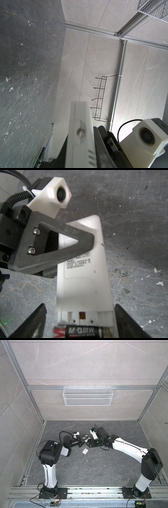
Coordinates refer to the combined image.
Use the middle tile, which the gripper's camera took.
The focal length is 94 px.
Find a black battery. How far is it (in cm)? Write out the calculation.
Location: (82, 331)
Edge pixels: (53, 331), (112, 331)
Span in the image = 112 - 53 = 59 px
Physical span: about 4.8 cm
Depth = focal length * physical span / span in the image = 94 * 4.8 / 59 = 7.6 cm
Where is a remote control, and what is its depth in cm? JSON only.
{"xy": [82, 286], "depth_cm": 8.5}
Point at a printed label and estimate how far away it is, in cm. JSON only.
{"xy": [78, 263], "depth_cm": 9.3}
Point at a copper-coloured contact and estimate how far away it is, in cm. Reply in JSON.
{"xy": [81, 315], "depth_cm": 7.9}
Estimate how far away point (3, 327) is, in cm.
33.4
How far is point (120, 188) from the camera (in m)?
0.242
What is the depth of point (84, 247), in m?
0.089
